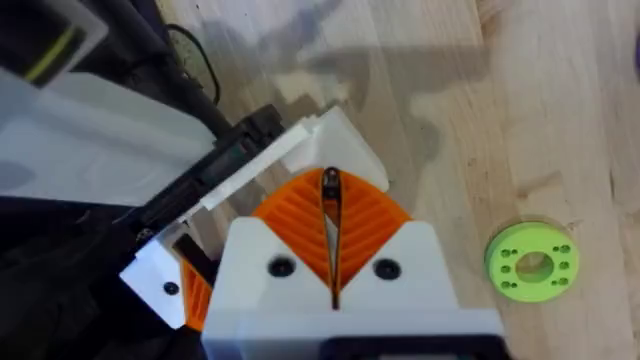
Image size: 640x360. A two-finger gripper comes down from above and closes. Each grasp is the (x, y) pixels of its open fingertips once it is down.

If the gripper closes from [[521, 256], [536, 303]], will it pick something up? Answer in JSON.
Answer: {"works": true}

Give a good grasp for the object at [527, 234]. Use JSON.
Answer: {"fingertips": [[484, 286], [523, 260]]}

